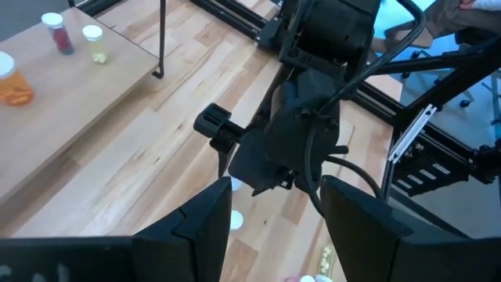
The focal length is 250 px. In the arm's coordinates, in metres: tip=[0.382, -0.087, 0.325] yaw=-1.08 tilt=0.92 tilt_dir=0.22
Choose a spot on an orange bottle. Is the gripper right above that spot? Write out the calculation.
Orange bottle: at (16, 91)
Going straight down, the gripper lands at: (189, 260)
Offset right in the image: about -0.271 m
Offset up in the image: about 0.202 m
Image right, in the arm's axes = (cos(yaw), sin(yaw)) = (cos(-1.08), sin(-1.08)) = (0.471, -0.882)
Image up, in the arm's axes = (-sin(yaw), cos(yaw)) = (0.882, 0.471)
Move = offset right * image right + offset up * image up = -0.271 * (0.471, -0.882) + 0.202 * (0.882, 0.471) = (0.051, 0.334) m
Target = tip + move = (0.382, -0.087) + (0.051, 0.334) = (0.433, 0.247) m
Distance to move = sqrt(0.051^2 + 0.334^2) = 0.338 m
Lined up (within 0.02 m)? 0.338 >= 0.02, so no
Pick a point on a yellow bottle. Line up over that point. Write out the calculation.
Yellow bottle: at (92, 31)
Going straight down, the gripper lands at: (189, 260)
Offset right in the image: about -0.198 m
Offset up in the image: about 0.310 m
Image right, in the arm's axes = (cos(yaw), sin(yaw)) = (cos(-1.08), sin(-1.08)) = (0.471, -0.882)
Image up, in the arm's axes = (-sin(yaw), cos(yaw)) = (0.882, 0.471)
Move = offset right * image right + offset up * image up = -0.198 * (0.471, -0.882) + 0.310 * (0.882, 0.471) = (0.180, 0.321) m
Target = tip + move = (0.382, -0.087) + (0.180, 0.321) = (0.562, 0.234) m
Distance to move = sqrt(0.180^2 + 0.321^2) = 0.368 m
Lined up to begin with (within 0.02 m)? 0.368 >= 0.02, so no
